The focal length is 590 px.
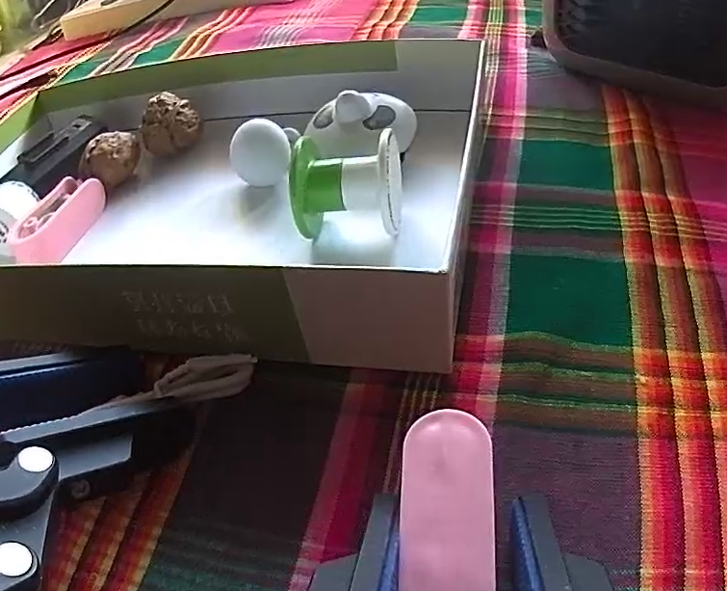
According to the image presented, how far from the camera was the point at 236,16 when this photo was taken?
420mm

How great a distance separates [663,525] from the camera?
11.2 cm

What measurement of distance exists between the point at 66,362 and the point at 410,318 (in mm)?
92

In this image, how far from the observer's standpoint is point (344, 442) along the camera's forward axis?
0.142m

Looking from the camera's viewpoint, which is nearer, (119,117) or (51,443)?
(51,443)

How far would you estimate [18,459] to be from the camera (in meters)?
0.104

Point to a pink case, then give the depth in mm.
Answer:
(449, 486), 105 mm

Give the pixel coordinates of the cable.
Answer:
[208,376]

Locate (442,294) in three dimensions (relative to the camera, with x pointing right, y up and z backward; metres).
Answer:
(0.018, 0.000, -0.132)

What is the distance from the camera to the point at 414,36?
33.1 cm

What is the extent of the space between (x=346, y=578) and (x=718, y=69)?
0.834ft

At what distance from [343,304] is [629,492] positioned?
0.080 metres

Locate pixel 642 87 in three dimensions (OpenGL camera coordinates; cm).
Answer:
(12.9, 10.3, -24.9)

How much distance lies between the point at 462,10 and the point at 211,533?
362mm

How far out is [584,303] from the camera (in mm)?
164

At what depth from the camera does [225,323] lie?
6.01 inches

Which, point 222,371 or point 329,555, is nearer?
point 329,555

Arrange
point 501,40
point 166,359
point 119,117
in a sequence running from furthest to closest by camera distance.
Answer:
point 501,40 > point 119,117 > point 166,359

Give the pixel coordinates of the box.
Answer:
[358, 316]

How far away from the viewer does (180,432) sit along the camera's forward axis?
14.4 centimetres
